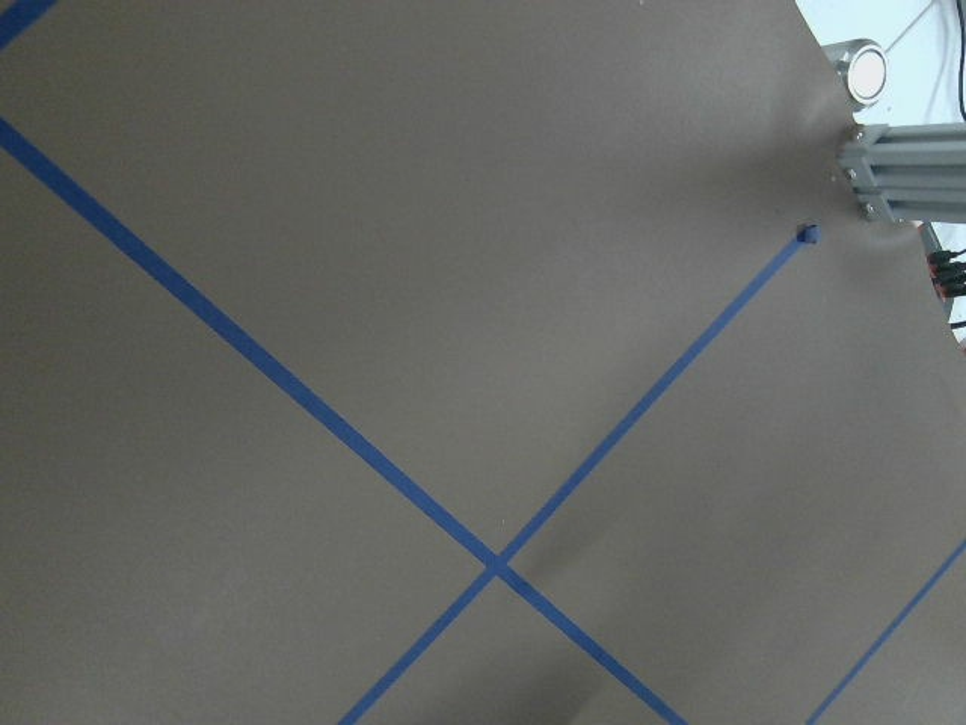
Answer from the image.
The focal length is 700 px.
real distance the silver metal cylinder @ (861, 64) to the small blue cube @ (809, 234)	16.8 cm.
